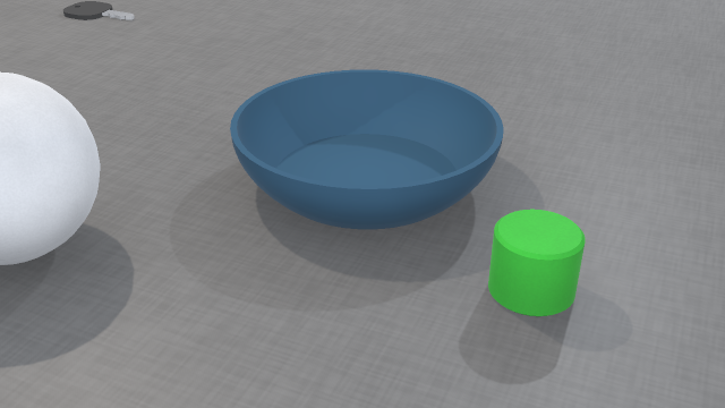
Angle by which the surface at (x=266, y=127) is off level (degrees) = 60
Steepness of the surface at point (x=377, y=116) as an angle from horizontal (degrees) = 51
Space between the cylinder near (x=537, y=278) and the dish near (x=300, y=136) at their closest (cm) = 2.6
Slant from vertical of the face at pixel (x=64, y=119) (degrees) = 39
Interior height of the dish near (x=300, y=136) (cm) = 2.5
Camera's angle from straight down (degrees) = 59
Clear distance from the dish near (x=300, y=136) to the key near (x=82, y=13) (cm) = 19.9
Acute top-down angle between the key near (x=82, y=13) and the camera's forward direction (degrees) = 67
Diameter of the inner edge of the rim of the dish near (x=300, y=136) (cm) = 10.5
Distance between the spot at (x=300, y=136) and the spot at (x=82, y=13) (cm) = 23.5
